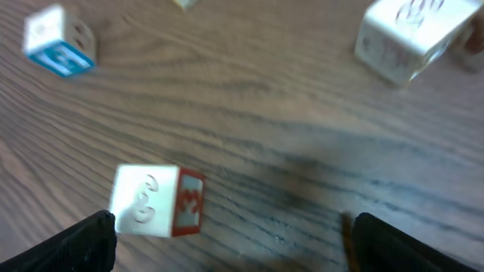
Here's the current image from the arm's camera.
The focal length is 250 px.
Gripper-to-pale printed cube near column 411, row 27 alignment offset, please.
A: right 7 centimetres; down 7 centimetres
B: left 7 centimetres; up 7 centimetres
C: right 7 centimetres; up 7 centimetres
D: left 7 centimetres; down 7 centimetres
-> C
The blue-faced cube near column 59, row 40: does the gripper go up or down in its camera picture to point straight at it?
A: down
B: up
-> B
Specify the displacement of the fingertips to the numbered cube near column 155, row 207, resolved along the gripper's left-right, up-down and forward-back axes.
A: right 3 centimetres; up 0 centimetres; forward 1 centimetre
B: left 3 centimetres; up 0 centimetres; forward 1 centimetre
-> B
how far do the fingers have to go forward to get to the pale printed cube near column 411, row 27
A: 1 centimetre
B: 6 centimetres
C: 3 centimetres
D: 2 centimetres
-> C
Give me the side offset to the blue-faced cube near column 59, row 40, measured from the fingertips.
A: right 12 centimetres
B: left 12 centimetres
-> B
